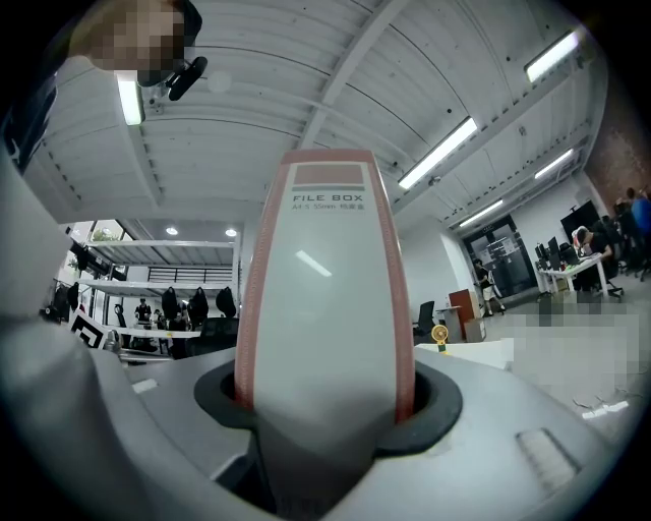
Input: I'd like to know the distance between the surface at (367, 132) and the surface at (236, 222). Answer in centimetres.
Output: 216.7 centimetres or so.
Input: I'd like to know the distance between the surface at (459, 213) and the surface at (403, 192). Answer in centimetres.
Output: 213.1 centimetres or so.
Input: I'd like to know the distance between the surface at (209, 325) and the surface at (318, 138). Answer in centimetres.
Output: 203.4 centimetres or so.
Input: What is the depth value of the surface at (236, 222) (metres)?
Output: 2.148 metres, roughly.
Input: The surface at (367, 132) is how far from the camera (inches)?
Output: 56.1 inches from the camera.
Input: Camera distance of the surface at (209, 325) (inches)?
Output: Estimated at 33.0 inches.
